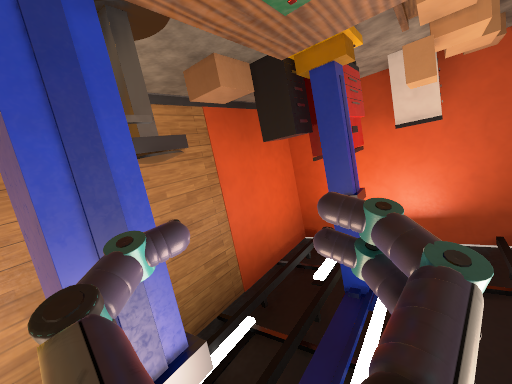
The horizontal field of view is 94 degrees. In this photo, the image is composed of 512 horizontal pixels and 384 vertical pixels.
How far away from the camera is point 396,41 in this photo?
404.3 centimetres

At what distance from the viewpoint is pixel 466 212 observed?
5.521m

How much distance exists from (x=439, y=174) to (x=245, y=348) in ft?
18.572

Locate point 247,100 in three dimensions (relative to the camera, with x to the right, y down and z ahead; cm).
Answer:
(-21.3, -229.2, 602.1)

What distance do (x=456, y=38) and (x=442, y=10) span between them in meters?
0.582

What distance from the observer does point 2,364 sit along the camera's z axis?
2.541 meters

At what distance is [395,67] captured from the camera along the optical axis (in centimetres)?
466.2

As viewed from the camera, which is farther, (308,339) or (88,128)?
(308,339)

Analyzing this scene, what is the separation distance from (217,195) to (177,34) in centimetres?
314.5

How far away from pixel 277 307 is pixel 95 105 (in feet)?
16.616

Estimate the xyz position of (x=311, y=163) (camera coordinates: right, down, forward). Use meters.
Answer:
(1.717, -0.882, 7.439)

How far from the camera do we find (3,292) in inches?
101.74

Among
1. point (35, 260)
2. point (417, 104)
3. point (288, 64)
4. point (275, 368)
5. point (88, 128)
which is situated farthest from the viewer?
point (417, 104)

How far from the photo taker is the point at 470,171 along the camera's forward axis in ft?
17.427

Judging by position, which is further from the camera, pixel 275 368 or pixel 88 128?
pixel 275 368

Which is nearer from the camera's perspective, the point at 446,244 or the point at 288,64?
the point at 446,244

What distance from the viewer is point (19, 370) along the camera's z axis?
2.636m

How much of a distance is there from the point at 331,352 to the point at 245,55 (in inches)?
155.58

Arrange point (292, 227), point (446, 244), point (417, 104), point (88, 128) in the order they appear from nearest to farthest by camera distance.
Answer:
1. point (446, 244)
2. point (88, 128)
3. point (417, 104)
4. point (292, 227)

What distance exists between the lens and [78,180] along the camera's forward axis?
825 millimetres

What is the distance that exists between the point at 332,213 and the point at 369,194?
23.842 ft

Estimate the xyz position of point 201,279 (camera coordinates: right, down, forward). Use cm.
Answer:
(-105.5, 169.3, 465.2)

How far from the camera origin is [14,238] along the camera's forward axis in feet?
8.792
